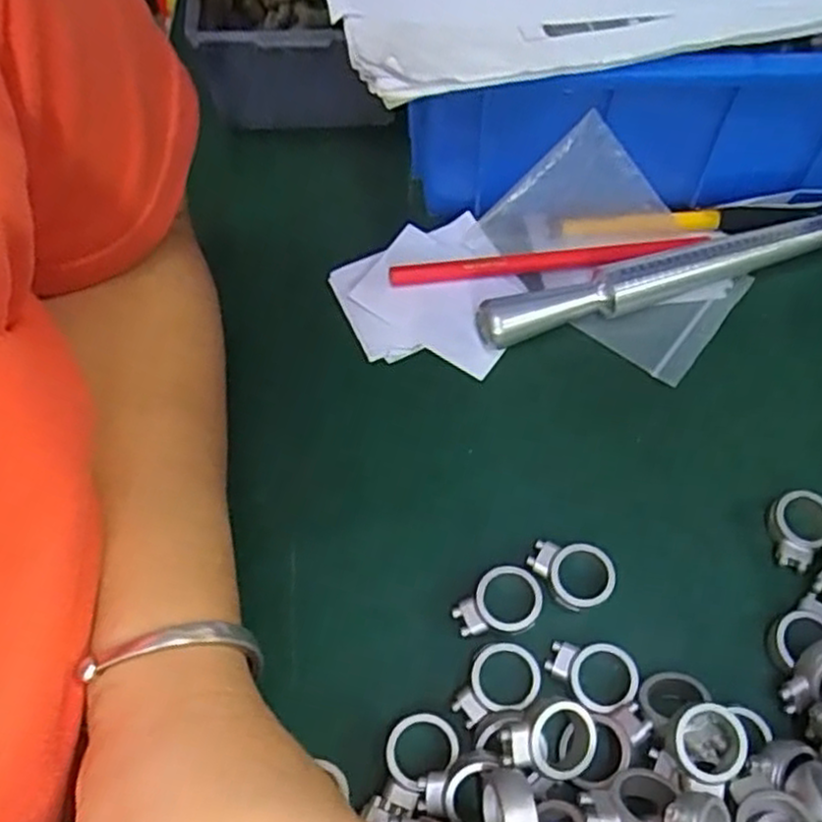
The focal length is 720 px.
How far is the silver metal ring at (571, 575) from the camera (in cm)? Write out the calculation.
Endpoints: (525, 564), (614, 564)
Actual span ~ 3.5 cm
Span in the image = 614 - 525 = 89 px
Distance from the camera = focal length * actual span / span in the image = 720 * 3.5 / 89 = 28.3 cm
